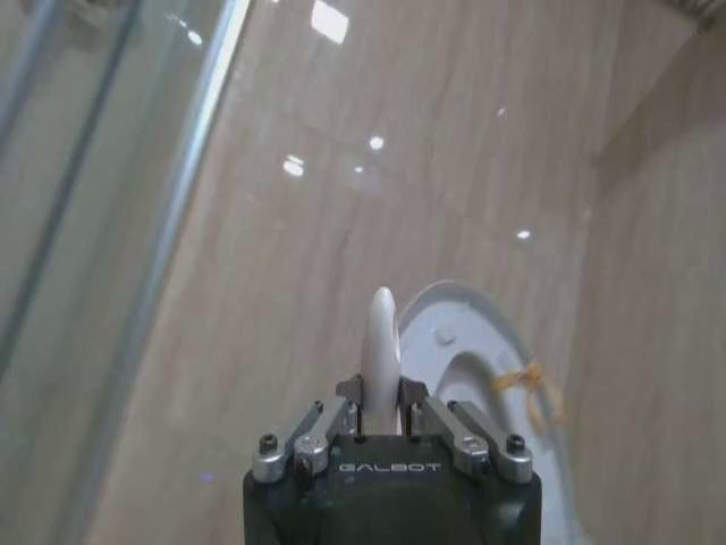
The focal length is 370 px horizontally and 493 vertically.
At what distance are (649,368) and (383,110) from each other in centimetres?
81.3

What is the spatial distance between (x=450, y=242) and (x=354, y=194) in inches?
11.15

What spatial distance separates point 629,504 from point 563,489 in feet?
1.036

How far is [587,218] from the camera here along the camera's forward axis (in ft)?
3.873

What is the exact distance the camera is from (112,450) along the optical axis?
0.749 meters

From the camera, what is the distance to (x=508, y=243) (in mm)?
1060

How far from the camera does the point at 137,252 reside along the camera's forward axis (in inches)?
31.52

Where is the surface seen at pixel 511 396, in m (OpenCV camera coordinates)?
(0.264, 0.165, 0.671)

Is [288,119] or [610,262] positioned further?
[610,262]

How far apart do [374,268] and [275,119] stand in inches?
15.01

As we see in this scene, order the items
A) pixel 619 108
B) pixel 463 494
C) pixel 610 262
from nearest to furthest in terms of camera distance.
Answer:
1. pixel 463 494
2. pixel 610 262
3. pixel 619 108

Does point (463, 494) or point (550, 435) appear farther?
point (550, 435)

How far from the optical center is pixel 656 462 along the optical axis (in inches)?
30.90

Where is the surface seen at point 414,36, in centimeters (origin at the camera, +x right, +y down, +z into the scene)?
(14.1, -53.1, 108.4)

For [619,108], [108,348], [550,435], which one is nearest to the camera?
[550,435]

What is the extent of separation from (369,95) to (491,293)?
0.532 m

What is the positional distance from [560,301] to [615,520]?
0.436 metres

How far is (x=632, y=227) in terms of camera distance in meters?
1.014

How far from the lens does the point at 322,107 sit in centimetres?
97.1

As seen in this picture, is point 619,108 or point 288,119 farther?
point 619,108

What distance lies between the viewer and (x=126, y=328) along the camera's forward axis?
0.795 m

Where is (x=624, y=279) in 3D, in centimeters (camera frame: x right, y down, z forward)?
(70.1, 0.7, 99.3)

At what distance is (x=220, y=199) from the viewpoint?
34.59 inches
